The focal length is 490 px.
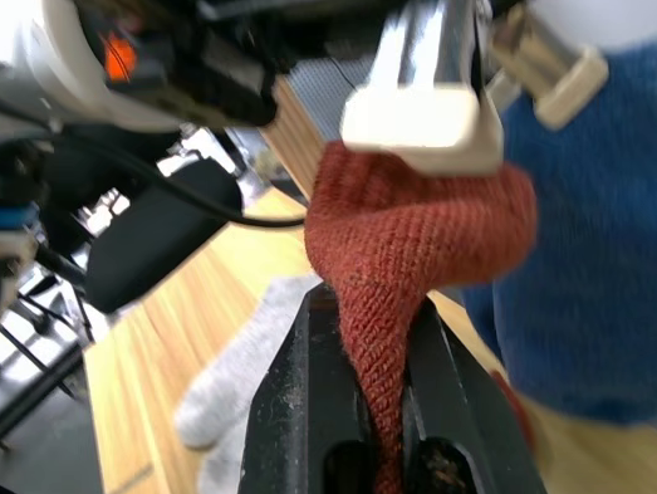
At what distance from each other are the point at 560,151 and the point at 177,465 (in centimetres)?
35.6

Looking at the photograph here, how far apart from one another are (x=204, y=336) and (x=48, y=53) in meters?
0.38

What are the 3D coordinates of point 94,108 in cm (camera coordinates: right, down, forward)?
(-7.1, -4.2, 14.5)

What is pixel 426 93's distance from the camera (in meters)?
0.07

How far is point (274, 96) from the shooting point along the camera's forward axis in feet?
0.44

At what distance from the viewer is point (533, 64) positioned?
126mm

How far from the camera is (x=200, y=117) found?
13.1 centimetres

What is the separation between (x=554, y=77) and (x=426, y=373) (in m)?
0.10

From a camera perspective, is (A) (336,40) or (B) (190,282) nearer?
(A) (336,40)

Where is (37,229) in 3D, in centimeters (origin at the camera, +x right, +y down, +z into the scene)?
(-14.8, -0.9, 24.1)

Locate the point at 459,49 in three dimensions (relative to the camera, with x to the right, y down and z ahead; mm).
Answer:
(20, -30, 74)

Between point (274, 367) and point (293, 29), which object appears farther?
point (293, 29)

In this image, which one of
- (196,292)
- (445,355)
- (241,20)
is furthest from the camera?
(196,292)

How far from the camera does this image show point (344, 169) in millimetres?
89

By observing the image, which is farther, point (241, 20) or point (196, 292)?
point (196, 292)

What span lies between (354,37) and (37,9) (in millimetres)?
87

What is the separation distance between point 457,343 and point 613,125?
9.9cm

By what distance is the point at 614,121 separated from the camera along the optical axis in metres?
0.13

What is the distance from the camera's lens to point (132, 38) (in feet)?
0.36

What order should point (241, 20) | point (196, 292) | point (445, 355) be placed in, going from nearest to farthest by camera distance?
point (445, 355) → point (241, 20) → point (196, 292)

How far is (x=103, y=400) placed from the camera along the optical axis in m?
0.49

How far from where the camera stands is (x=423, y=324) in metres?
0.07
